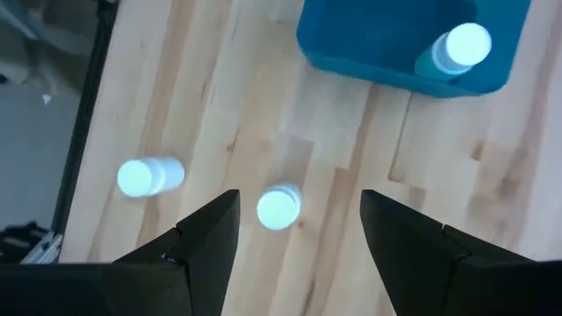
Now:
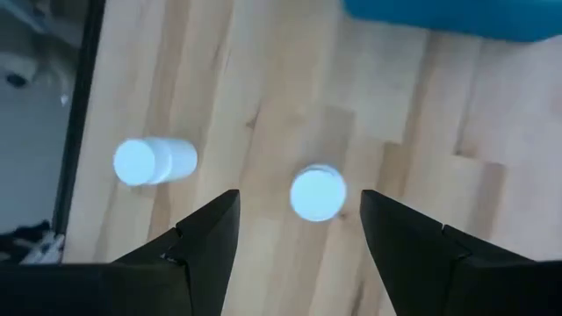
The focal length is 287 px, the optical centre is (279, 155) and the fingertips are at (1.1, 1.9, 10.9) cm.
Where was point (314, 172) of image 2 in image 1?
[276, 192]
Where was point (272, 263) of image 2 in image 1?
[242, 264]
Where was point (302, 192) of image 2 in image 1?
[267, 206]
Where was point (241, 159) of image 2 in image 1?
[221, 176]
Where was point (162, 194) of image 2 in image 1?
[151, 203]
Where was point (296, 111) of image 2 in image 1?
[266, 139]
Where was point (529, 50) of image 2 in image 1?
[445, 104]
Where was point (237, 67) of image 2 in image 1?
[220, 101]
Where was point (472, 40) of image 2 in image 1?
[403, 93]
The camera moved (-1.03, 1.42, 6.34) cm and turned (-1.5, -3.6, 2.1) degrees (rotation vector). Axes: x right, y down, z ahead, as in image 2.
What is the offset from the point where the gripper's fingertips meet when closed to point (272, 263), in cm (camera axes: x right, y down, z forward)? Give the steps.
Match in image 1: (242, 264)
Lens distortion: small
With the camera's turn undone = (242, 264) rotated by (1.5, 3.6, -2.1) degrees = (264, 256)
Parallax in x = 264 − 272 = -8 px, too small to triangulate
Estimated depth ≈ 27.3 cm
Right of the camera = (x − centre x) × depth / focal length = (272 − 279) × 27.3 / 287 = -0.7 cm
Down from the camera = (y − centre y) × depth / focal length = (263 − 155) × 27.3 / 287 = 10.3 cm
From the fingertips = (right, down, depth) − fingertips = (-0.7, 10.3, 27.3) − (1.1, 1.9, 10.9) = (-1.8, 8.4, 16.4) cm
Between the fingers? no
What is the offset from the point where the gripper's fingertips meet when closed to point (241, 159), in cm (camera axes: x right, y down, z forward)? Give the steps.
Match in image 1: (221, 176)
Lens distortion: small
With the camera's turn undone = (221, 176) rotated by (1.5, 3.6, -2.1) degrees = (240, 170)
Parallax in y = 170 − 159 = 11 px
Pixels from centre = 170 − 155 = 15 px
Depth = (focal length × move down − pixels from centre × move ahead) / parallax = (287 × 1.42 − 15 × 6.34) / 11 = (407.54 − 95.1) / 11 = 312.44 / 11 = 28.4 cm
Right of the camera = (x − centre x) × depth / focal length = (241 − 279) × 28.4 / 287 = -3.8 cm
Down from the camera = (y − centre y) × depth / focal length = (159 − 155) × 28.4 / 287 = 0.4 cm
From the fingertips = (right, down, depth) − fingertips = (-3.8, 0.4, 28.4) − (1.1, 1.9, 10.9) = (-4.9, -1.5, 17.5) cm
Between the fingers? no
